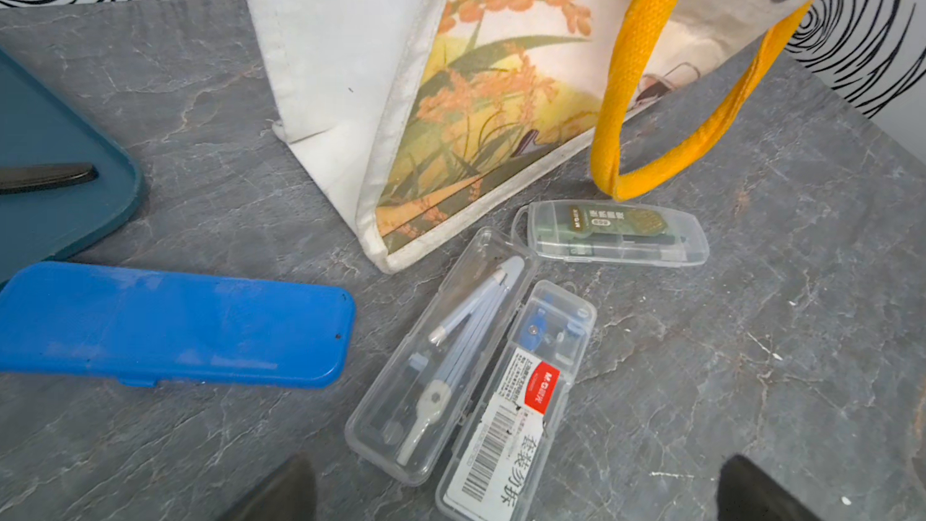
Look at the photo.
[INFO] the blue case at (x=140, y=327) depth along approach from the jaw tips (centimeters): 10
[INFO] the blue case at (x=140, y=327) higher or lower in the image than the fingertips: higher
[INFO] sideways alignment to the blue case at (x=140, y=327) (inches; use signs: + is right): -7
